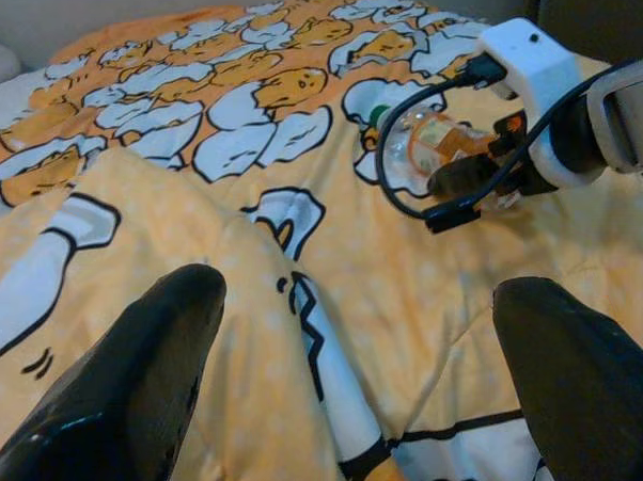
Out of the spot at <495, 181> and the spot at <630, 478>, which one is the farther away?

the spot at <495, 181>

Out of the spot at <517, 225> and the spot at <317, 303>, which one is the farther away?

the spot at <517, 225>

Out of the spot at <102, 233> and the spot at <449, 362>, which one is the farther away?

the spot at <102, 233>

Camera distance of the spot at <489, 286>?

about 30.3cm

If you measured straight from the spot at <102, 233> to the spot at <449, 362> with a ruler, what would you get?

about 26.9cm

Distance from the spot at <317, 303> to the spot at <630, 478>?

about 22.0cm

